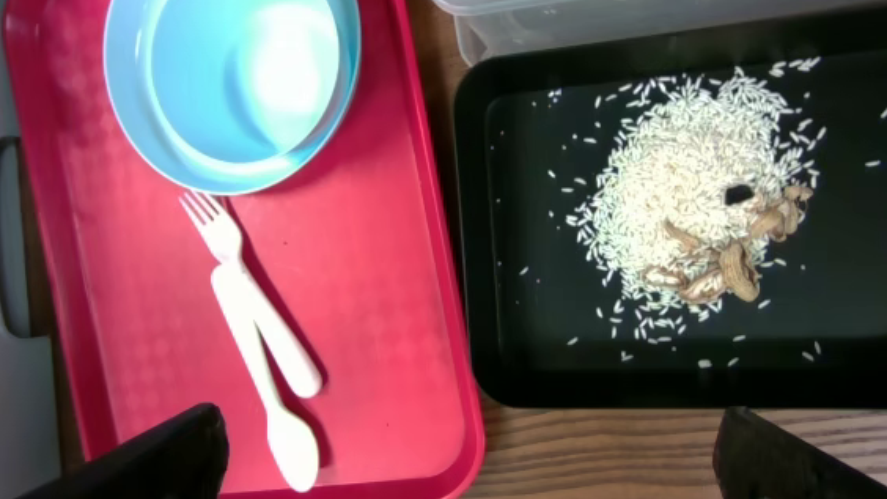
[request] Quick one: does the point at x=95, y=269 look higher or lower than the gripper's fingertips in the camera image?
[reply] Higher
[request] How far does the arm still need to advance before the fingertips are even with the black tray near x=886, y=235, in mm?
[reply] 170 millimetres
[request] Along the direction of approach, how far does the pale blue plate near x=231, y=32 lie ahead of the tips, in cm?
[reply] 28.7 centimetres
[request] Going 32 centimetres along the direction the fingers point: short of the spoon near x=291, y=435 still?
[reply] No
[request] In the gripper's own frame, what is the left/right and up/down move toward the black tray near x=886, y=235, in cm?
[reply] 21.5 centimetres right, then 3.4 centimetres down
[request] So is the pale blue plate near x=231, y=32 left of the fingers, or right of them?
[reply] Left
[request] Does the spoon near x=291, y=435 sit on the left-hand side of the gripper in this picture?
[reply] Yes
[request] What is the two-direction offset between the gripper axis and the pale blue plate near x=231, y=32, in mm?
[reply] 158 millimetres left, then 59 millimetres up
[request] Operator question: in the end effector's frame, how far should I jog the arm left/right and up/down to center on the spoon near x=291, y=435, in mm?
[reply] 118 millimetres left, then 182 millimetres down
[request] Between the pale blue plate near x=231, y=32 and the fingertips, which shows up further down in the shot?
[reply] The fingertips
